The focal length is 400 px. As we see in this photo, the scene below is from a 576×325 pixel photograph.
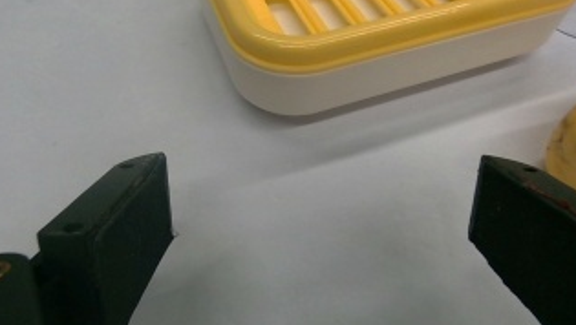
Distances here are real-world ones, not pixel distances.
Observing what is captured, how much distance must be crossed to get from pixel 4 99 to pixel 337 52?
0.409 ft

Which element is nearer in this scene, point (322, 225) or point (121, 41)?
point (322, 225)

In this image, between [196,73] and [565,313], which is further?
[196,73]

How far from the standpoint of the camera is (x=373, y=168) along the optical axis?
132 millimetres

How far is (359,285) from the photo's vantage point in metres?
0.111

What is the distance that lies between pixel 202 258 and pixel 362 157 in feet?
0.201

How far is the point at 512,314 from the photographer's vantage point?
10.7 centimetres

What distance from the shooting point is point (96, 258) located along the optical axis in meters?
0.062

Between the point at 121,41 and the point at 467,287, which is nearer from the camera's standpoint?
the point at 467,287

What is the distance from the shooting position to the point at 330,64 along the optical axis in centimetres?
11.5

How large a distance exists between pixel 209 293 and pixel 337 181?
0.170ft

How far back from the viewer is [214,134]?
139 mm

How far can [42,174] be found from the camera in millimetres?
128

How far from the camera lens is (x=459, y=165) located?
0.437 ft

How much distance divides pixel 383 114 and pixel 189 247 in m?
0.082

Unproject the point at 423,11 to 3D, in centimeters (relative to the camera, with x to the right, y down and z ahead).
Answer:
(4.1, -4.6, 12.0)

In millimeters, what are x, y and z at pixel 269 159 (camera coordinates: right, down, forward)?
(-6, -1, 133)

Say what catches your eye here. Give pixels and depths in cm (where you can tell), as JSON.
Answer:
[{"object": "white table", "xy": [32, 52], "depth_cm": 16.0}, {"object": "yellow soap dish", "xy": [388, 8]}]
